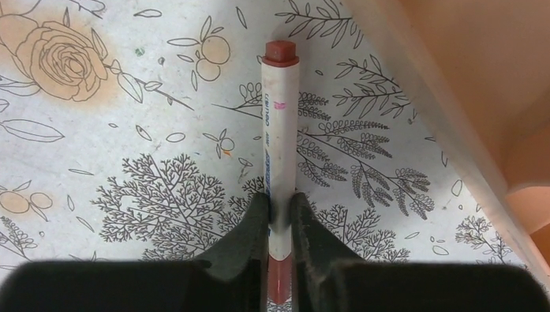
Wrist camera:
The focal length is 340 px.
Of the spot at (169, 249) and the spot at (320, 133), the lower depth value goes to the spot at (320, 133).
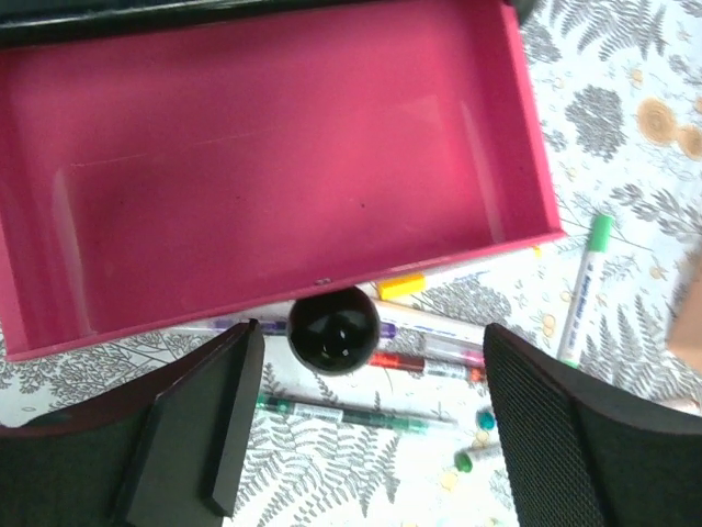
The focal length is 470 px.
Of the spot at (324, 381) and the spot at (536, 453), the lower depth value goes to the spot at (536, 453).
